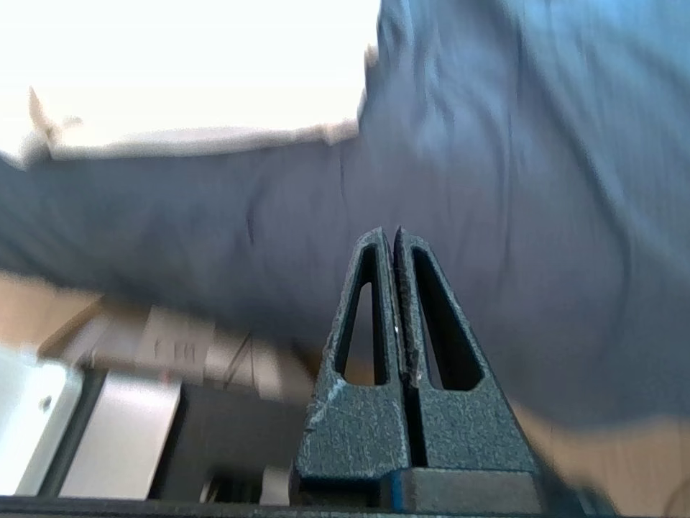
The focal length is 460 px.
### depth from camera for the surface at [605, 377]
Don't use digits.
thirty-one centimetres

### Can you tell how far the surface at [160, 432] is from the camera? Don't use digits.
twenty-five centimetres

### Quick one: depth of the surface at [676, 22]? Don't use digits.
thirty-seven centimetres

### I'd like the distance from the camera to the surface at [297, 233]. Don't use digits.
thirty-five centimetres

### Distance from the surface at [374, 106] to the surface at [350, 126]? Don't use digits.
three centimetres

